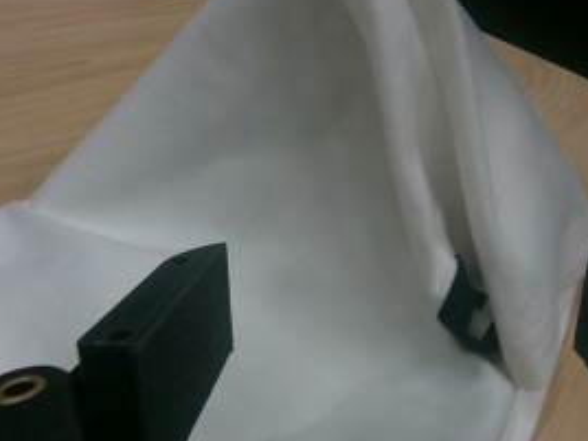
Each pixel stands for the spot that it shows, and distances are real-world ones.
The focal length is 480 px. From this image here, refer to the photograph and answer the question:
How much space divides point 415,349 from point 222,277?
0.322ft

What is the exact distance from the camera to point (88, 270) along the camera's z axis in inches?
6.73

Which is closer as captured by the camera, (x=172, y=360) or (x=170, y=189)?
(x=172, y=360)

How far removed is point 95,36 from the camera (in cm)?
32.6

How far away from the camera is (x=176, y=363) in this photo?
0.246 feet

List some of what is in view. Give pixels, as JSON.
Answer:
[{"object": "cloth", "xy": [310, 191]}]

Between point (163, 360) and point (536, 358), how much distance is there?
13.6cm

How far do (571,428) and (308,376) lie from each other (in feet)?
0.305

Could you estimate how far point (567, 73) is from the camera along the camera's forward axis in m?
0.442

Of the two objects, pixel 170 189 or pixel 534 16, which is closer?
pixel 170 189

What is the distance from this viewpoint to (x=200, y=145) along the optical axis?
0.632 ft

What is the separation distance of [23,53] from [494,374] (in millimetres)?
298

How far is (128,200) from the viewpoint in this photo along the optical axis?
0.629 ft

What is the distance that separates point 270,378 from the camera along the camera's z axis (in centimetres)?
14.7

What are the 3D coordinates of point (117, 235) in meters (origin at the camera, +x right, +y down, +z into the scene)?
(-0.065, 0.006, 0.187)

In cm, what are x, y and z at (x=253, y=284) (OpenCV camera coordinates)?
(-1.4, 2.3, 17.7)

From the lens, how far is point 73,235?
0.183 metres

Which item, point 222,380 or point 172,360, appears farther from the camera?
point 222,380
